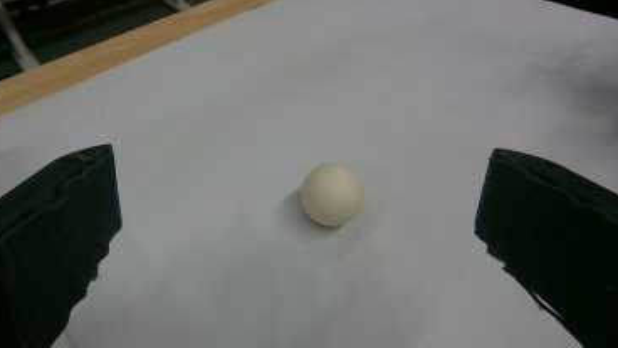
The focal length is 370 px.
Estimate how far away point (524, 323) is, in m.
0.198
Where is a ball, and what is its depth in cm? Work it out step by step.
Pixel: (333, 194)
Endpoints: (299, 195), (363, 195)
Size in pixels = 363 − 299 = 64 px
Actual size ≈ 4.0 cm
Distance from the camera = focal length × actual size ÷ size in pixels = 370 × 4.0 ÷ 64 = 23.1 cm
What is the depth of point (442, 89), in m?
0.346
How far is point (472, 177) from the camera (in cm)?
27.0
